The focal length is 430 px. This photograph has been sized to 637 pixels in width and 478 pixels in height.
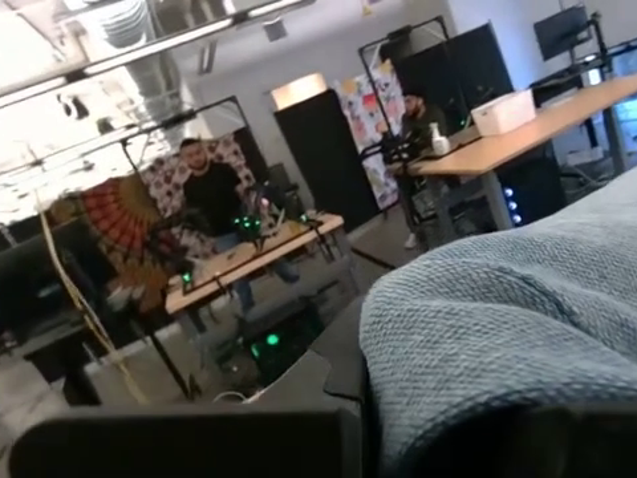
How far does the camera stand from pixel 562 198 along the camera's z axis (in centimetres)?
319.6

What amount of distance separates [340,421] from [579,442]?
0.067 ft

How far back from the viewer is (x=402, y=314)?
72 mm

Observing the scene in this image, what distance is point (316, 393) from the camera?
6.1cm

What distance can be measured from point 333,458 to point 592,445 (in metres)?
0.022

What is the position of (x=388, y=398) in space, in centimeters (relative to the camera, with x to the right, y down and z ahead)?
(1.1, 2.4, 6.5)

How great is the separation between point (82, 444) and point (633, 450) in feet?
0.151

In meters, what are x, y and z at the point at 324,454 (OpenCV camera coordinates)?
(0.001, 0.018, 0.036)

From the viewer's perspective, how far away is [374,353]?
2.78 inches

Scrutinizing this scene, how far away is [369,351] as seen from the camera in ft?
0.239

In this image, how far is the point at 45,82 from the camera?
3.146m

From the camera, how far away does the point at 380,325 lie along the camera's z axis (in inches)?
2.86

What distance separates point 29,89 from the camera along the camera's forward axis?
312.6 centimetres

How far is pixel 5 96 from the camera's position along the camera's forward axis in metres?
3.106

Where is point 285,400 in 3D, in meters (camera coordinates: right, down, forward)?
(-0.004, 0.023, 0.060)
